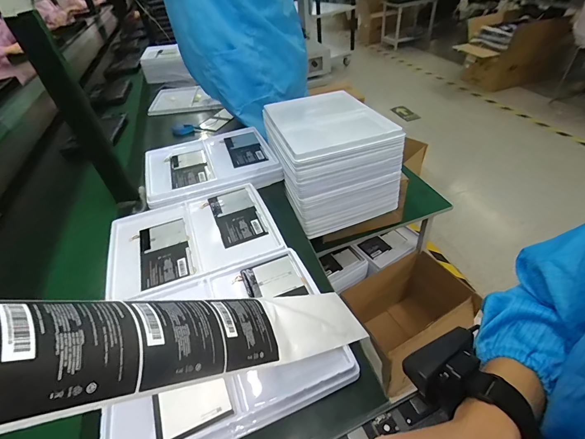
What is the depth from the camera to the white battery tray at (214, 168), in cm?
81.3
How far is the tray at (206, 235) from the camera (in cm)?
62.6
